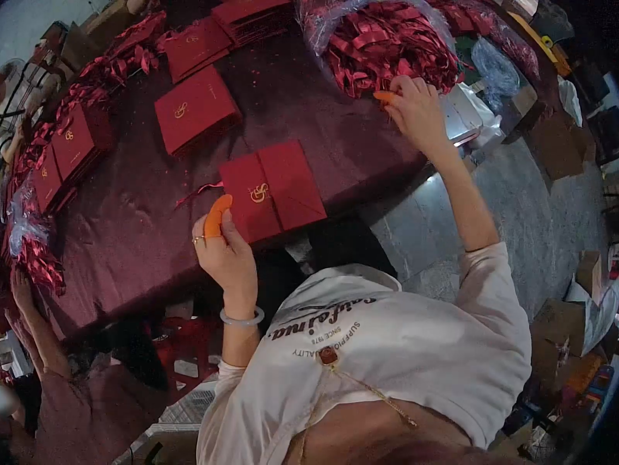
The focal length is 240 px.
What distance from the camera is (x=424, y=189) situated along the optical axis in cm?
114.9

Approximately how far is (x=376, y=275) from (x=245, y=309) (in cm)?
31.5

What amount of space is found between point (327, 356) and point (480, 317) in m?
0.182

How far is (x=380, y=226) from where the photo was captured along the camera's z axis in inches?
45.01

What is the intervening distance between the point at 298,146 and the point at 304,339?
0.960ft

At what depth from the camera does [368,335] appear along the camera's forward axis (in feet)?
0.789

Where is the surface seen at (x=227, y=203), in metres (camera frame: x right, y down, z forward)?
(-0.101, -0.036, 0.279)

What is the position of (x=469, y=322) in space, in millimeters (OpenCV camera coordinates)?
(177, 95, 201)

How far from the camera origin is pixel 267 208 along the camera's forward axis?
36.2cm

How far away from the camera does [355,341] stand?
242 millimetres

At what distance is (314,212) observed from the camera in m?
0.369

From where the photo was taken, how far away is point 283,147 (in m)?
0.375

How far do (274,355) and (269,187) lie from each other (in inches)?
9.61

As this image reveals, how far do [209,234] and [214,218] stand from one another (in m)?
0.020

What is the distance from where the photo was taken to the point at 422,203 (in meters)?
1.137

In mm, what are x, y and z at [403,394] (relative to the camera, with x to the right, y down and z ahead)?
(85, 137, 157)

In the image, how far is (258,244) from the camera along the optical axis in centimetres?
84.2

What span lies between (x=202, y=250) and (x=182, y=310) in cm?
87.3
